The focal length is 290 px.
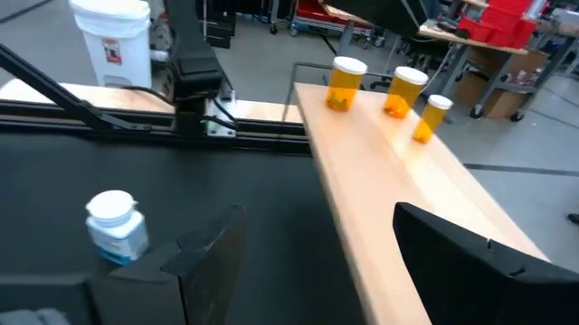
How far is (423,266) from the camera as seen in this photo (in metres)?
0.09

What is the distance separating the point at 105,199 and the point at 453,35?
280.4 cm

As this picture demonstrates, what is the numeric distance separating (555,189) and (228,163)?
2904 millimetres

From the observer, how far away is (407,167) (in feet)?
1.13

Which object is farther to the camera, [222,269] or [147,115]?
[147,115]

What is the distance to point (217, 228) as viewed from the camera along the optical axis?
0.265 feet

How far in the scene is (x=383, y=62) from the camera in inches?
139.47

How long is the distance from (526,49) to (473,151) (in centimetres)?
105.7

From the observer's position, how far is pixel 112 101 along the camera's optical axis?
22.35 inches

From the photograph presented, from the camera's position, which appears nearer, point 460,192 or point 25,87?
point 460,192

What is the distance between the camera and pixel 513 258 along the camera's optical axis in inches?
2.49

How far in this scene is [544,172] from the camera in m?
2.51

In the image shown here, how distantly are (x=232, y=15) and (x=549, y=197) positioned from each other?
11.597 feet

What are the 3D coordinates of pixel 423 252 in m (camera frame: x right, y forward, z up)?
(0.039, 0.085, -0.026)

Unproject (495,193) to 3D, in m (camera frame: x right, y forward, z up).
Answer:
(1.494, 2.116, -0.219)

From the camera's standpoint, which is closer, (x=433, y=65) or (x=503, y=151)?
(x=503, y=151)

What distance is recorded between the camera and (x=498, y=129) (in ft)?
9.88

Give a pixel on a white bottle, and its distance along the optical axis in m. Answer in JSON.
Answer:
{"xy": [116, 226], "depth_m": 0.303}
